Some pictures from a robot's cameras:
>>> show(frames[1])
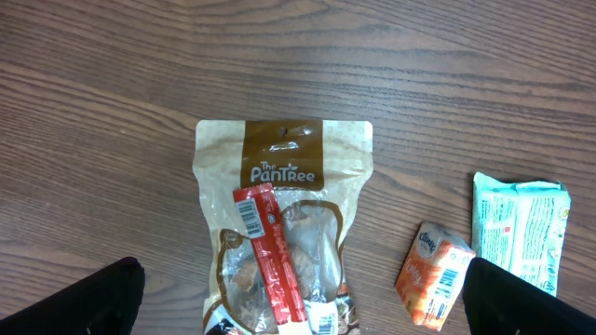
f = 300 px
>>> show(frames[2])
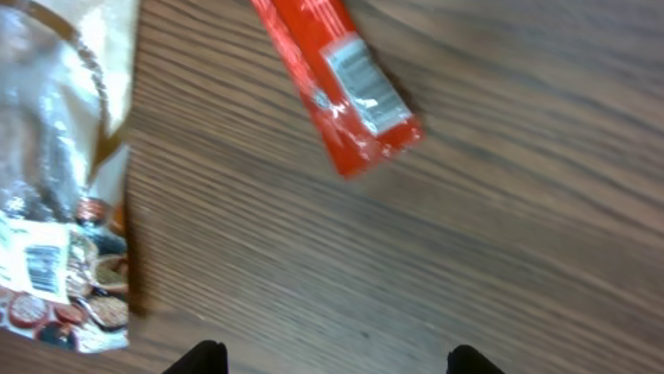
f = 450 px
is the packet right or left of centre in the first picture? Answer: right
